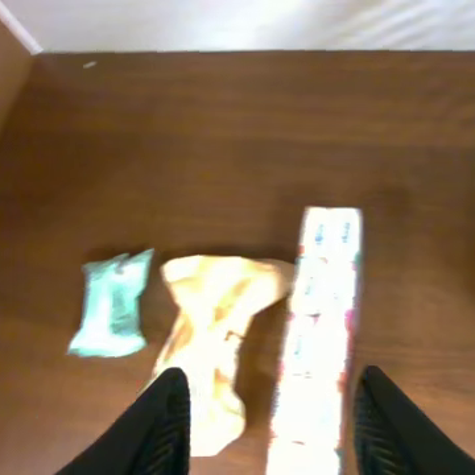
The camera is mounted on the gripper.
After a horizontal flip of the picture, which one should I tell a viewer is the leftmost, the teal packet at <114, 304> or the tan pouch? -> the tan pouch
To close the horizontal gap between the tan pouch and the gripper by moving only the gripper, should it be shifted right or left? -> left
Should someone push the teal packet at <114, 304> rightward, as the camera sees it, to bring it within the gripper's reach? -> yes
Measuring x from the photo's centre, increasing to the left, is the long white box at <317, 331>'s horizontal error negative or positive? -> negative
